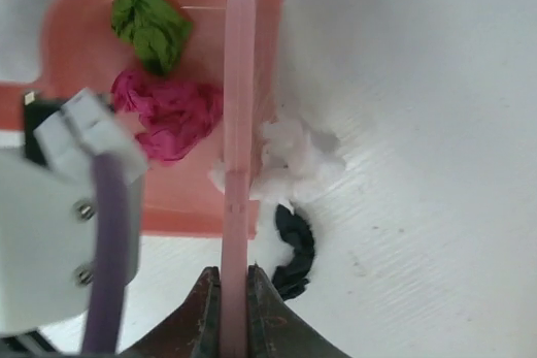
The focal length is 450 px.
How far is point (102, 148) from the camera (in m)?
0.103
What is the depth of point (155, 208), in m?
0.294
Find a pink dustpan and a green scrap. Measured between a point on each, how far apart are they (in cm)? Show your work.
Pink dustpan: pixel (85, 55), depth ≈ 25.9 cm
Green scrap: pixel (148, 24), depth ≈ 23.9 cm
Offset across the image ≈ 4.2 cm
Depth offset = 25.9 - 23.9 = 2.0 cm
Distance = √(offset across the image² + depth offset²) = √(4.2² + 2.0²) = 4.7 cm
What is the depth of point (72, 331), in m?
0.347
